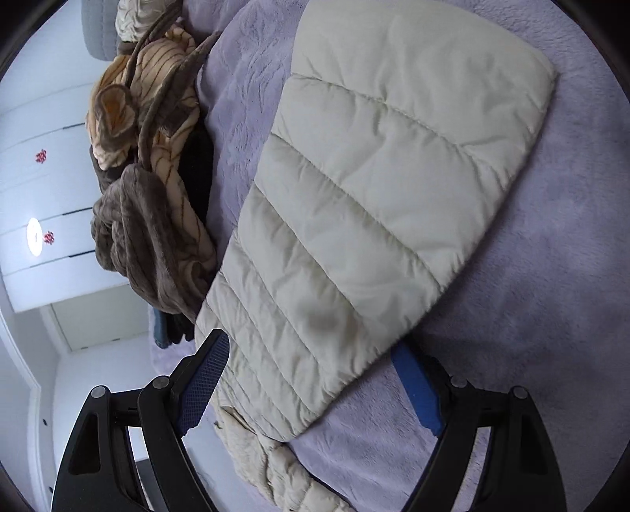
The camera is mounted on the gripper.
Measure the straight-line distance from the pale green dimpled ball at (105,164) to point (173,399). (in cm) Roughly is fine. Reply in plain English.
I don't see a pale green dimpled ball.
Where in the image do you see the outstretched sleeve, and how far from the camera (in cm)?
(374,220), 9 centimeters
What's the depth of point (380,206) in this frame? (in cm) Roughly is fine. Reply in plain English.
Measured from the camera, point (380,206) is 9 centimeters away.
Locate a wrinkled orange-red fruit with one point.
The camera can't see the wrinkled orange-red fruit from here.
